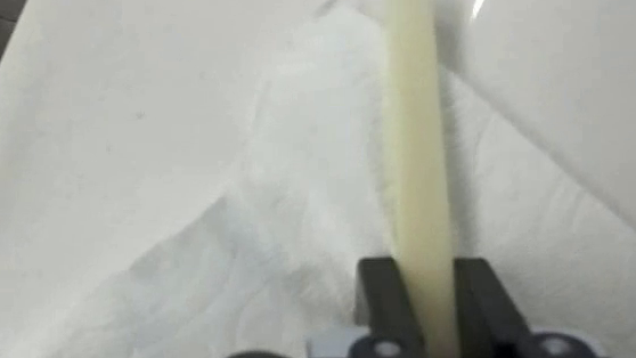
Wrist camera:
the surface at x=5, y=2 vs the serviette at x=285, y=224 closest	the serviette at x=285, y=224
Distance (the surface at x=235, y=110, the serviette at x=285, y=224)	1 in
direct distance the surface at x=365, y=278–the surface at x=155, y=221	2 in
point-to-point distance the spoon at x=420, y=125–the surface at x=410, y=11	1 in
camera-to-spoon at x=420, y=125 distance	7 in
